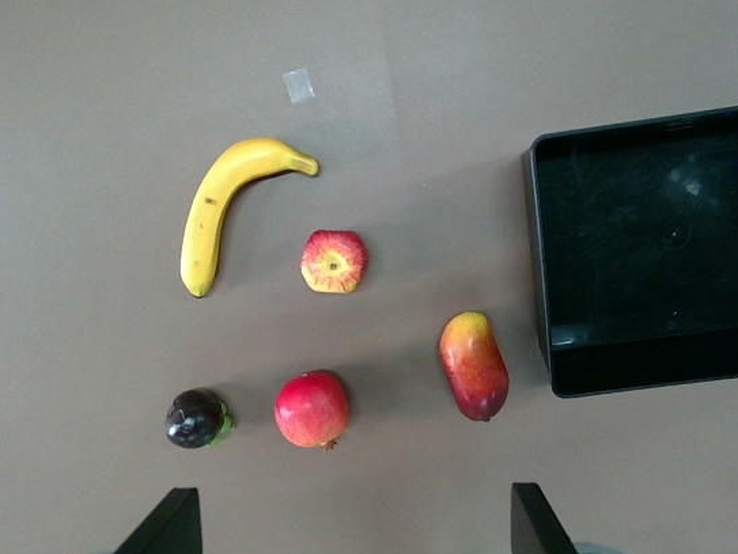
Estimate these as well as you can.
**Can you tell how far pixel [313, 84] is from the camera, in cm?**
53.7

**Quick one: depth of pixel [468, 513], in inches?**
24.9

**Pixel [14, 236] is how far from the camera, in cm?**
57.9

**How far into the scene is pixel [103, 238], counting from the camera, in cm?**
57.7

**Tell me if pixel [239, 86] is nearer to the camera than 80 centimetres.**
yes

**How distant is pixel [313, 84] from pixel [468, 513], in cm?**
52.5

